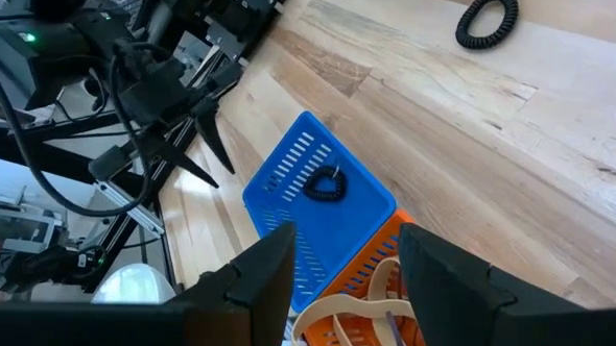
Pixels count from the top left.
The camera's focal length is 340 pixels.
- the surface at (611,298) depth from viewpoint: 7.0 inches
- depth reading for the surface at (194,279): 18.6 inches
- the surface at (543,119) depth: 9.2 inches
- the surface at (312,232) observed depth: 13.6 inches
